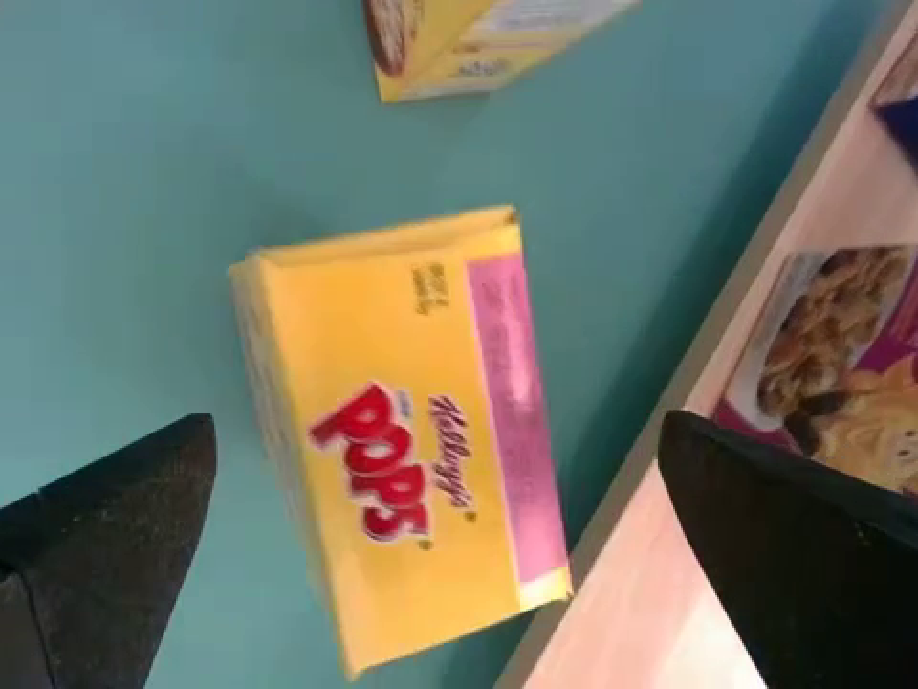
Out of the yellow cereal box @ (387, 324) and the magenta raisin bran box @ (871, 383), the TCP is closer to the yellow cereal box.
